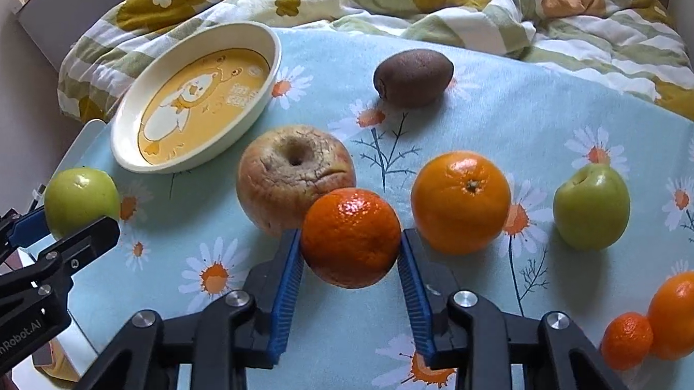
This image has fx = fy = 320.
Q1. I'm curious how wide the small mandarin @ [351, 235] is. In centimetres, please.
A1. 3.6 cm

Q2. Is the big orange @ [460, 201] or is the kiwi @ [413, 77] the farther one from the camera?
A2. the kiwi

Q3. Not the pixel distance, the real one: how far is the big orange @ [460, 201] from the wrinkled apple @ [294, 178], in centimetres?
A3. 8.6 cm

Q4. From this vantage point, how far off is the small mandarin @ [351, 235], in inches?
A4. 4.2 in

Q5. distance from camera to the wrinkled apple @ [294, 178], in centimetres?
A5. 16.3 cm

